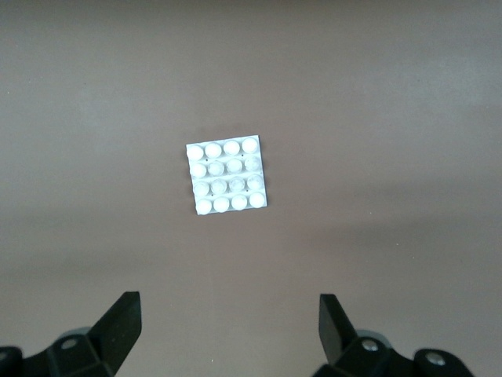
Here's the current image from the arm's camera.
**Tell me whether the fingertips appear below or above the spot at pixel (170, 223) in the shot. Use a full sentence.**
The fingertips appear below the spot at pixel (170, 223) in the shot.

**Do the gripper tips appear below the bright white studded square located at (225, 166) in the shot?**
Yes.

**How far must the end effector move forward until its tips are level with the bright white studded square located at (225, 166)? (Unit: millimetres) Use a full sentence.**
The bright white studded square located at (225, 166) lies ahead of the gripper tips, along the gripper axis, by 378 millimetres.

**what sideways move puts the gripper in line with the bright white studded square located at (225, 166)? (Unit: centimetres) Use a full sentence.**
The lateral offset of the bright white studded square located at (225, 166) from the gripper fingertips is 3.4 centimetres to the left.

